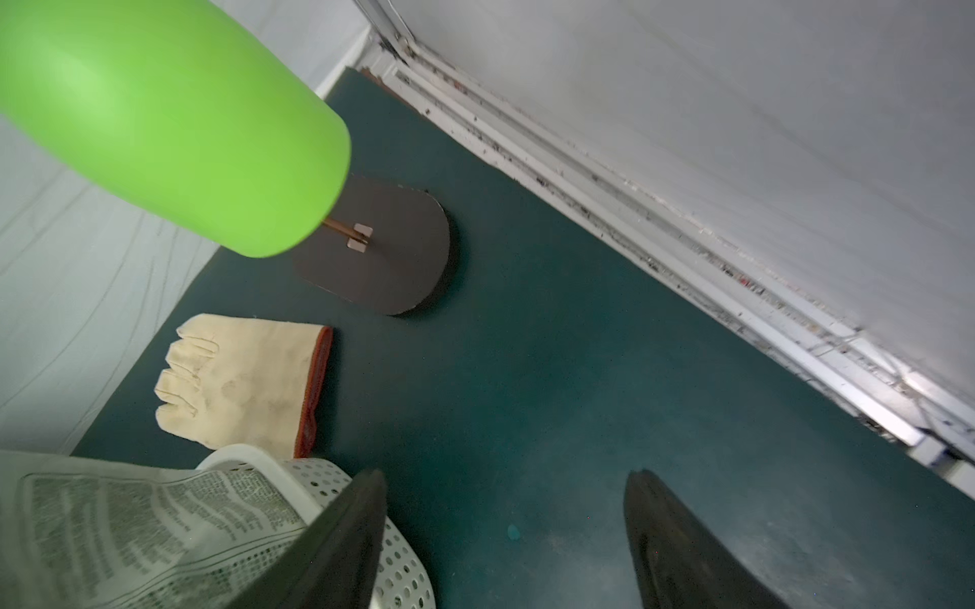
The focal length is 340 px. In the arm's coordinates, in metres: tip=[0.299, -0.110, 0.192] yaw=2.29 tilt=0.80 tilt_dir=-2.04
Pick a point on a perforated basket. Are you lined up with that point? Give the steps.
Perforated basket: pixel (403, 559)
Going straight down, the gripper lands at: (584, 432)
Error right in the picture ~ -0.132 m
Error up in the picture ~ -0.087 m
Picture right, in the arm's axes = (cos(yaw), sin(yaw)) = (cos(2.29), sin(2.29)) = (-0.659, 0.752)
Picture up, in the arm's axes = (-sin(yaw), cos(yaw)) = (-0.752, -0.659)
Move = error right * picture right + error up * picture up = -0.132 * (-0.659, 0.752) + (-0.087) * (-0.752, -0.659) = (0.152, -0.042) m
Goal = tip + move = (0.299, -0.110) + (0.152, -0.042) = (0.451, -0.152) m
Distance to move = sqrt(0.152**2 + (-0.042)**2) = 0.158 m
Lined up (within 0.02 m)? 0.158 >= 0.02, so no
